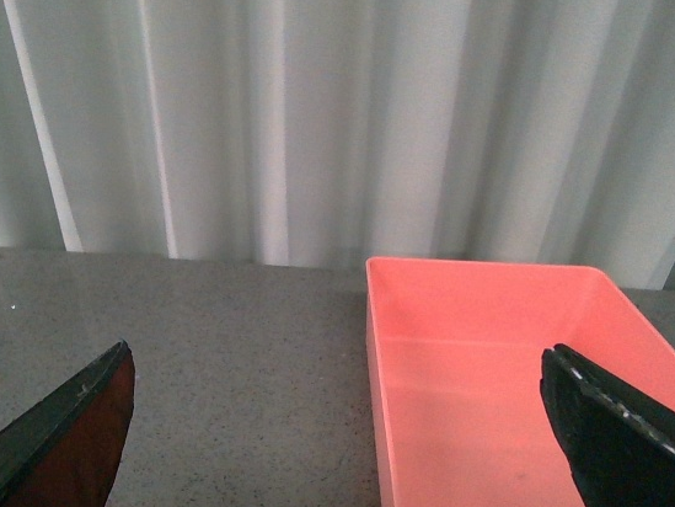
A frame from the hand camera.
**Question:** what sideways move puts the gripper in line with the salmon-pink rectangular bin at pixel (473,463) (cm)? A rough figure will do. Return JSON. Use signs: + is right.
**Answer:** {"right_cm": 15}

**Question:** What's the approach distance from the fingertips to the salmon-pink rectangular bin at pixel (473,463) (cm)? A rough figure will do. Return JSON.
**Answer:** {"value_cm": 19}

